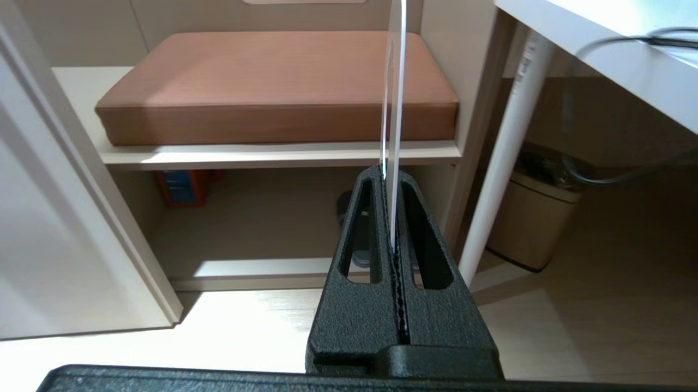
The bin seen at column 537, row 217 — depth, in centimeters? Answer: 89.7 centimeters
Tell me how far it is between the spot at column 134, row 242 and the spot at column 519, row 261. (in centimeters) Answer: 97.2 centimeters
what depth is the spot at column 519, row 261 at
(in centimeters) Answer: 100.5 centimeters
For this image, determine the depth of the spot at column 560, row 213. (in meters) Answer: 0.847 meters
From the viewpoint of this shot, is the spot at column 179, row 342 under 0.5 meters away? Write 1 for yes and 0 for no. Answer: 0
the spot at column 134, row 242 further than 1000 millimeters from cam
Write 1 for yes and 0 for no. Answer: 0
